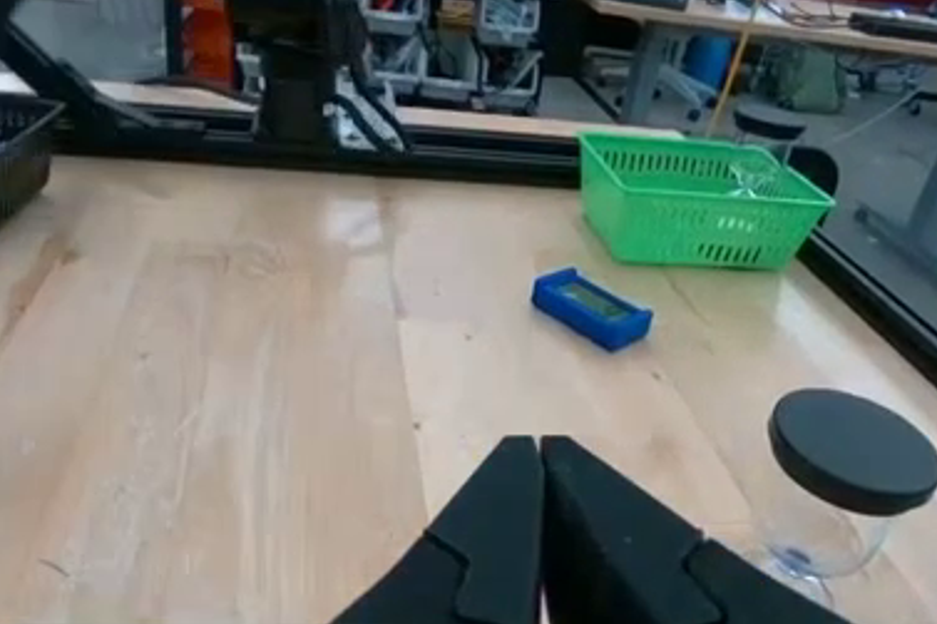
For the green tray near [707, 195] versus the black-capped sand timer, the bigger one in real life is the green tray.
the black-capped sand timer is the destination; in depth from the camera, the green tray near [707, 195] goes closer
Horizontal centring requires the black-capped sand timer to move toward the left.
For the black-capped sand timer versus the green tray near [707, 195] in the camera frame, the vertical direction is down.
